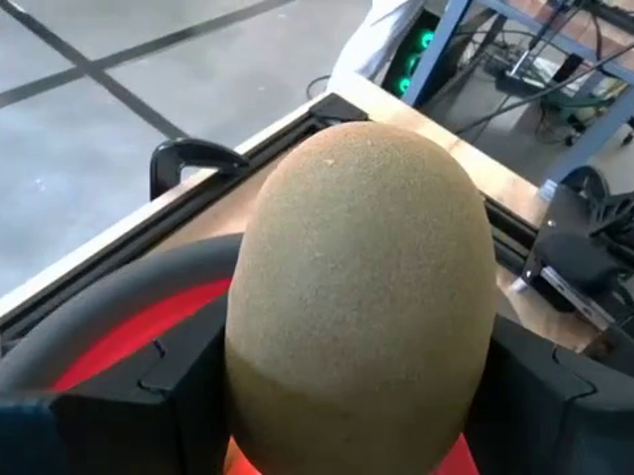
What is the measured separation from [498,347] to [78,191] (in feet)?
5.05

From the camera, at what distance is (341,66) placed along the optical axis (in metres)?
1.74

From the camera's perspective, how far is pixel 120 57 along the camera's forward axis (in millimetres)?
1877

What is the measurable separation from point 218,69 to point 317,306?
7.126 ft

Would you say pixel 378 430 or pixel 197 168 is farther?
pixel 197 168

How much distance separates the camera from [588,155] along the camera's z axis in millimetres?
1418

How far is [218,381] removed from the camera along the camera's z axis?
79 mm

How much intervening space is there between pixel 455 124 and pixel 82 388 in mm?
2254

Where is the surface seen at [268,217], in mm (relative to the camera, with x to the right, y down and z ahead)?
(-9, -4, 75)

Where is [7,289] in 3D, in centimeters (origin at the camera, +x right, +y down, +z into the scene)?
(-83.7, 14.1, 111.2)

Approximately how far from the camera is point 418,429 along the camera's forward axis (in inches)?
2.85

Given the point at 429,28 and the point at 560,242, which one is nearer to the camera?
the point at 560,242

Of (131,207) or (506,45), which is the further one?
(506,45)

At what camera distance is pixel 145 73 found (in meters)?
1.86

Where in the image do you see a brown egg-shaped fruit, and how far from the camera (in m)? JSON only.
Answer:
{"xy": [358, 265], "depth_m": 0.069}

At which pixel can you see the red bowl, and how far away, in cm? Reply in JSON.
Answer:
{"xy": [128, 335], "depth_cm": 14.2}

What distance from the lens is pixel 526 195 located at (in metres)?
0.61

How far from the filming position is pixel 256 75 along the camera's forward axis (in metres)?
2.08

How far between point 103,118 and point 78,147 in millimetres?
188
